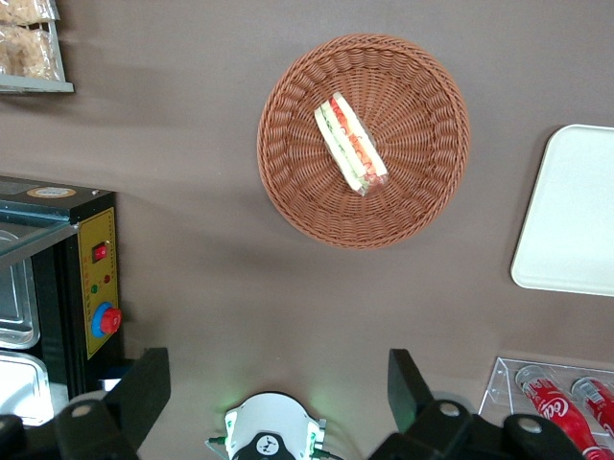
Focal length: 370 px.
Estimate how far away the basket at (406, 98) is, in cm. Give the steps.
Physical size ≈ 28.9 cm
Edge pixels: (363, 34), (363, 248)
Size in the image = 248 − 34 = 214 px
Distance = focal length × physical size ÷ size in the image = 370 × 28.9 ÷ 214 = 50.0 cm
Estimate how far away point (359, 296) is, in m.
0.65
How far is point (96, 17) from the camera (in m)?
0.53
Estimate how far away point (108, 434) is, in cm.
9.1
